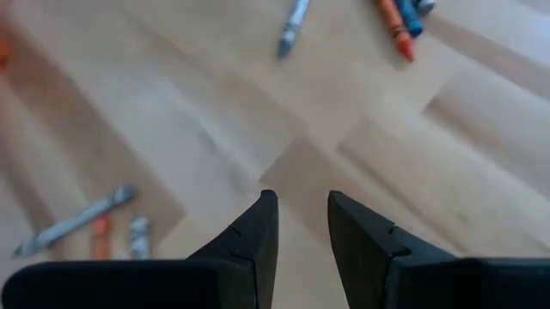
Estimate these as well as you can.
which direction does the grey crayon at 125,193 need to be dragged to reach the orange crayon at 404,43, right or left?
Options: left | right
Answer: right
Approaching the orange crayon at 404,43: gripper up or down in frame?
Options: up | down
Answer: up
Toward the orange crayon at 404,43, does the grey crayon at 125,193 need to move up or down in the image?
Options: up | down
Answer: up
Would the fingertips undershoot the grey crayon at 125,193 if the gripper advanced 1.2 inches?
Options: No | Yes
Answer: Yes
